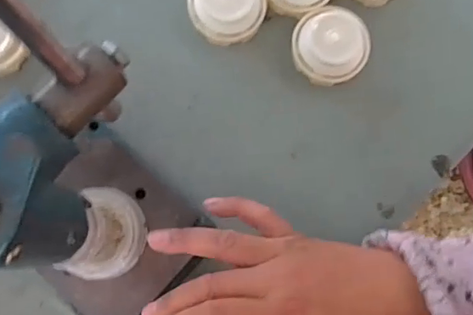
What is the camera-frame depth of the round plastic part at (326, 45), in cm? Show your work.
Edge pixels: (330, 5), (330, 86)
Actual span parallel to the image plane ~ 6.7 cm
Apparent span = 86 - 5 = 81 px
Focal length ~ 510 px
Distance = focal length * actual span / apparent span = 510 * 6.7 / 81 = 42.2 cm
